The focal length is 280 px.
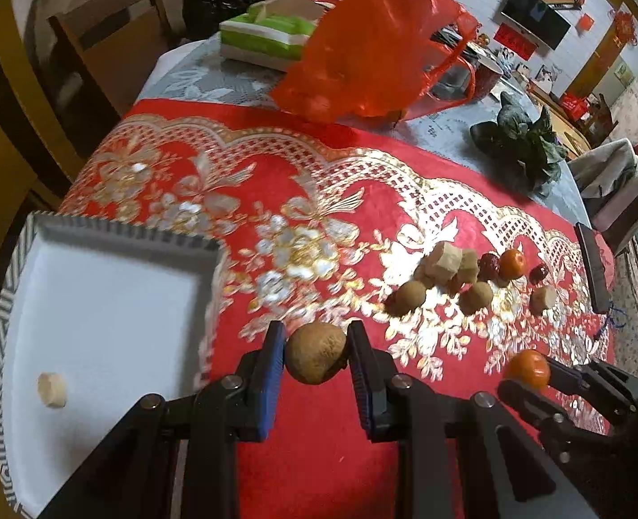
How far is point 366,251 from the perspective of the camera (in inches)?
9.12

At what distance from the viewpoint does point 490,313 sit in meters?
0.23

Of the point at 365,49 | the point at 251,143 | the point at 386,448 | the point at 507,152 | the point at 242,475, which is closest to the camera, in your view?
the point at 242,475

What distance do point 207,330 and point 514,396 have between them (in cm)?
19.3

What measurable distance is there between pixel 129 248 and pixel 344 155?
224 mm

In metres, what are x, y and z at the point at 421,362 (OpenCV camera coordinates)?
(0.083, 0.084, 0.201)

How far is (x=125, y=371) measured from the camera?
0.16 meters

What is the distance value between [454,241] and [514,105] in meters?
0.26

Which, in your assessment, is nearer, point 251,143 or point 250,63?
point 251,143

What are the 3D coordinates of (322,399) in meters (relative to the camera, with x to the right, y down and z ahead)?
(0.002, 0.101, 0.180)

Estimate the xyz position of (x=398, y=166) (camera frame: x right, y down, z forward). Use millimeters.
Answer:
(86, -100, 278)

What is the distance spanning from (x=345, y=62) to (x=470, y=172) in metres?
0.20

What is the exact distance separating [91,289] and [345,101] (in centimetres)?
31.0

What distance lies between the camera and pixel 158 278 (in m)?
0.19

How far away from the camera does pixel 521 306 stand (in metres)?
0.24

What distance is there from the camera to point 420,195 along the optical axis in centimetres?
26.9

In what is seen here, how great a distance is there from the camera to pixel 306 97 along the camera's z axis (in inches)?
10.23

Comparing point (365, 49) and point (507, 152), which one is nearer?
point (365, 49)

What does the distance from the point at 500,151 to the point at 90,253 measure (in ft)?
1.73

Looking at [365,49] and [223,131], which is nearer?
[365,49]

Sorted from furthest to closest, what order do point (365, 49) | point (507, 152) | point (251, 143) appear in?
point (507, 152) > point (251, 143) > point (365, 49)

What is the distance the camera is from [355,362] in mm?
95

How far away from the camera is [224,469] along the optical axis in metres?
0.04
